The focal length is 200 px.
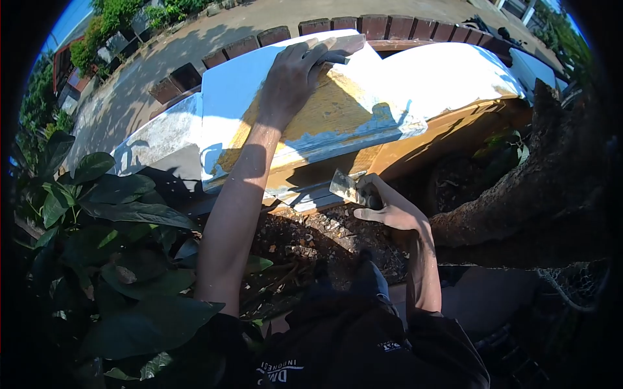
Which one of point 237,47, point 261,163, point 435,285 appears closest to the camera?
point 261,163

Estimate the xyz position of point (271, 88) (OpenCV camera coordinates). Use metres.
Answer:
(-0.071, -0.162, 0.292)

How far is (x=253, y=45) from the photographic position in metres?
0.525

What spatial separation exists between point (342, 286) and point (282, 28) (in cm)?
149.1

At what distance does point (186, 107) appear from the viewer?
1.376 ft

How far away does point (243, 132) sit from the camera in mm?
338

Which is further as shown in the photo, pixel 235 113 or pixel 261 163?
pixel 235 113

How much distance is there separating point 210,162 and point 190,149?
0.358 feet

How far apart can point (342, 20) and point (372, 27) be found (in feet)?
0.371

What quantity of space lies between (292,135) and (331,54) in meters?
0.158

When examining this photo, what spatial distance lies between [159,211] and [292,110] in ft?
0.811

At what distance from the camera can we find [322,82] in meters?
0.326

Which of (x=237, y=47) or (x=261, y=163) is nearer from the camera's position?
(x=261, y=163)

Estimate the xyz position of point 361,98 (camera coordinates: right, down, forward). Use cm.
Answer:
(8.7, -16.6, 33.8)

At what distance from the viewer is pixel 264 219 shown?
1.583m

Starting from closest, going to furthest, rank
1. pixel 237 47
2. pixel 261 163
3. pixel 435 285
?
1. pixel 261 163
2. pixel 435 285
3. pixel 237 47

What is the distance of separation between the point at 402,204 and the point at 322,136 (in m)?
0.192

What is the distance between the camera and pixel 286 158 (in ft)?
1.217

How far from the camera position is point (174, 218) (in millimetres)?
202

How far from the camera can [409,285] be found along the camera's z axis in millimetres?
355

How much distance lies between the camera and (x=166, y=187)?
554 millimetres

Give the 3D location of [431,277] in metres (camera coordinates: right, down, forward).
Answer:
(0.232, 0.178, 0.317)

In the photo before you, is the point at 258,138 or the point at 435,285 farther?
the point at 435,285
